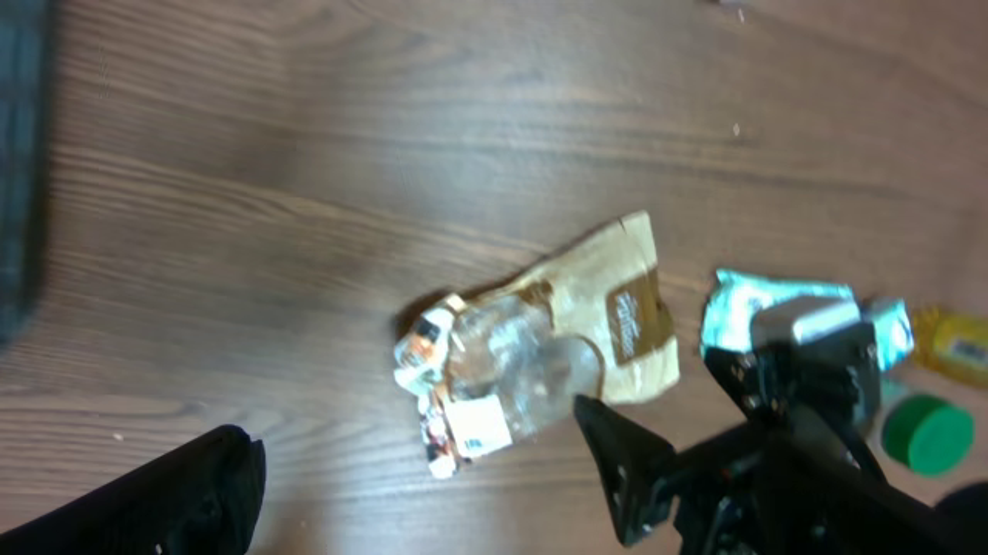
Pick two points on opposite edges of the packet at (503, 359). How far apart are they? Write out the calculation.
Physical size ≈ 20.2 cm
Endpoints: (414, 394), (659, 299)
Size in pixels = √((659 - 414)² + (394 - 299)²) = 263 px
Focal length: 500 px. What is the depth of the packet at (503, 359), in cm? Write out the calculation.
Depth = focal length × physical size / size in pixels = 500 × 20.2 / 263 = 38.4 cm
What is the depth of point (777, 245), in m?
0.43
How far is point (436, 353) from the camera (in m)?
0.35
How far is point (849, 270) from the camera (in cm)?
45.1
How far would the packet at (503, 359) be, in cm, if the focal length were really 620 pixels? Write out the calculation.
Depth = focal length × physical size / size in pixels = 620 × 20.2 / 263 = 47.6 cm
